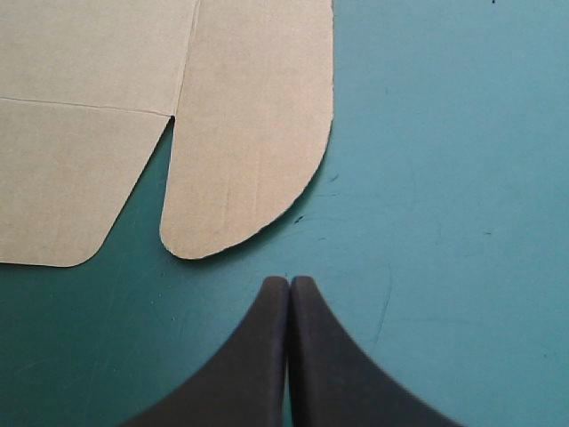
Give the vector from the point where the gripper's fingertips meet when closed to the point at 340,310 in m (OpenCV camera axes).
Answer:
(0.028, 0.028, 0.103)

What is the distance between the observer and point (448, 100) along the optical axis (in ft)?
0.906

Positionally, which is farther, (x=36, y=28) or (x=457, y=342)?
(x=36, y=28)

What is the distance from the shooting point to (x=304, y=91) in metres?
0.281

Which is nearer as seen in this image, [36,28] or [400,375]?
[400,375]

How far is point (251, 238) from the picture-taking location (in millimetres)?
243

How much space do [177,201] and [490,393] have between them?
0.187m

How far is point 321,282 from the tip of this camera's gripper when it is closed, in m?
0.112

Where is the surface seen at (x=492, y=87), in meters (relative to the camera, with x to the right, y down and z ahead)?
(0.132, -0.066, 0.279)

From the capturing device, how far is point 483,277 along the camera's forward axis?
0.230 metres

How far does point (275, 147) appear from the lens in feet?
0.870

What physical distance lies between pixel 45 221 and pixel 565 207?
29.0cm

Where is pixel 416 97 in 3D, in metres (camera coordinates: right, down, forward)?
(0.084, -0.060, 0.278)

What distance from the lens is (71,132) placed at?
27.2 cm

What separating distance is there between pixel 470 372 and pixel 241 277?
0.122 meters

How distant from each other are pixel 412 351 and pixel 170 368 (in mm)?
119

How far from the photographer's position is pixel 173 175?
0.851 ft

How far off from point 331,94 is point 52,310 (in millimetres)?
199

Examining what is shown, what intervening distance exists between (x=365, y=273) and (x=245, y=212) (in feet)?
0.243

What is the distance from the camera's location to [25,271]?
9.37 inches

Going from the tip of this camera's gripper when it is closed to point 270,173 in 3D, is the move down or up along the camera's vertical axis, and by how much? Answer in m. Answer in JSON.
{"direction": "up", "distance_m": 0.044}

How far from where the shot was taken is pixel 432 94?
0.912 feet

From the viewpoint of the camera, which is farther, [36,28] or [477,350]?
[36,28]

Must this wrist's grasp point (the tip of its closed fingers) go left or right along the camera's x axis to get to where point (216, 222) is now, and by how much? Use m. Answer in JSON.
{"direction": "left", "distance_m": 0.039}

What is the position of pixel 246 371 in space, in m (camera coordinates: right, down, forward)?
(-0.006, 0.030, 0.074)
